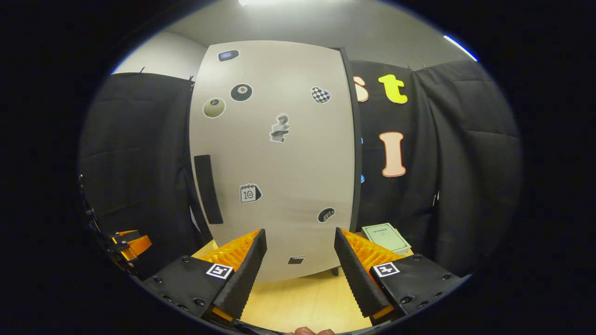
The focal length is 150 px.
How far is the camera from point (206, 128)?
0.23 m

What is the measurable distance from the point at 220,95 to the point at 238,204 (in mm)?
257

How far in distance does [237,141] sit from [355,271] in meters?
0.28

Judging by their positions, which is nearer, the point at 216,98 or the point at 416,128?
the point at 216,98

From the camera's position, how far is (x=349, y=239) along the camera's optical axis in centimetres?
11.4

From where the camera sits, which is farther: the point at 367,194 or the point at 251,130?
the point at 367,194

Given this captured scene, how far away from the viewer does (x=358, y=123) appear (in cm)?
31.3

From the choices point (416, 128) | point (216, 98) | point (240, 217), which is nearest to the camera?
point (216, 98)

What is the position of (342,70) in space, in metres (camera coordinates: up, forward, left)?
(0.288, 0.281, -0.111)

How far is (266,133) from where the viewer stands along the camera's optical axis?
282mm

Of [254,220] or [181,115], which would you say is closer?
[254,220]

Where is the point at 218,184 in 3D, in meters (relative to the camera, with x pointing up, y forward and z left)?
(-0.031, 0.261, 0.158)

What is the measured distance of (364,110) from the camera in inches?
29.80

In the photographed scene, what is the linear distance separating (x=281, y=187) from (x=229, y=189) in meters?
0.11

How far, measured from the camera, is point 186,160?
81.1cm

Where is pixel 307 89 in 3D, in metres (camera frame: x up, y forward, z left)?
(0.191, 0.265, -0.017)

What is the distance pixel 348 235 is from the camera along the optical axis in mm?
123

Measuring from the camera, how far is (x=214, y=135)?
9.66 inches

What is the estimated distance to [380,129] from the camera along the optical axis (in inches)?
29.87

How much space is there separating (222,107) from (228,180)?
6.48 inches

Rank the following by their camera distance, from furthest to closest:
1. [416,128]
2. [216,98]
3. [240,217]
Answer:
[416,128] → [240,217] → [216,98]

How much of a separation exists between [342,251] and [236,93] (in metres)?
0.33

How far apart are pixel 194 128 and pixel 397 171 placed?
38.63 inches
